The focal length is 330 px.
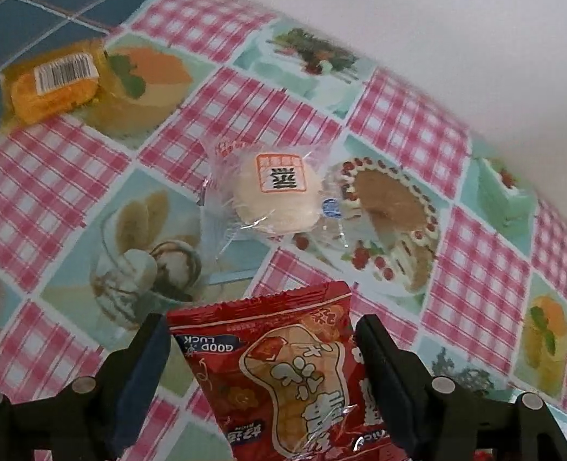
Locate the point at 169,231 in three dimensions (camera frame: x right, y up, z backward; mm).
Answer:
(-73, -1, -206)

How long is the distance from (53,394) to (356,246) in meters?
0.226

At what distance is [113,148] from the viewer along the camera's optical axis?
0.219 meters

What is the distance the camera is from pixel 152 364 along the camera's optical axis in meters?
0.087

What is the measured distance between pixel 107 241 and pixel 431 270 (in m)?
0.238

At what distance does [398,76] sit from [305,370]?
35.2cm

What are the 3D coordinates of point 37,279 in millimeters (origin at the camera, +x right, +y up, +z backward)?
(-156, -31, -169)

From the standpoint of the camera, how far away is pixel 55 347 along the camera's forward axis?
0.157m

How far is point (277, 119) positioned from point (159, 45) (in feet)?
0.465

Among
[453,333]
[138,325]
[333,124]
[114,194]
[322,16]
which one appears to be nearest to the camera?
[138,325]

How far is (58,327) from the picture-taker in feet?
0.532

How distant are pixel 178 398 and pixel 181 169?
0.153 metres

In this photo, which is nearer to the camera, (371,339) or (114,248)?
(371,339)

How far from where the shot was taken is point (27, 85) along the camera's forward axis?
17.9 centimetres

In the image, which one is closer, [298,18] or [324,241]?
[324,241]

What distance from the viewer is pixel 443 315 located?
0.233 meters

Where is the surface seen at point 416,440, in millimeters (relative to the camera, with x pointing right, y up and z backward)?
(32, -49, -63)

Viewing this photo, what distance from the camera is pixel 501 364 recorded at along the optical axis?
0.231m

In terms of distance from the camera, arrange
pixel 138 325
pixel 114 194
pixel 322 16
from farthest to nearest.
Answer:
1. pixel 322 16
2. pixel 114 194
3. pixel 138 325

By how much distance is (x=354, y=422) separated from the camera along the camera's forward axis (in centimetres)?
8.5

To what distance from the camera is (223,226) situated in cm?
21.7

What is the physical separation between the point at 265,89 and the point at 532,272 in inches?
12.68

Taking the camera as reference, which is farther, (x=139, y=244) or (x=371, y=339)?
(x=139, y=244)
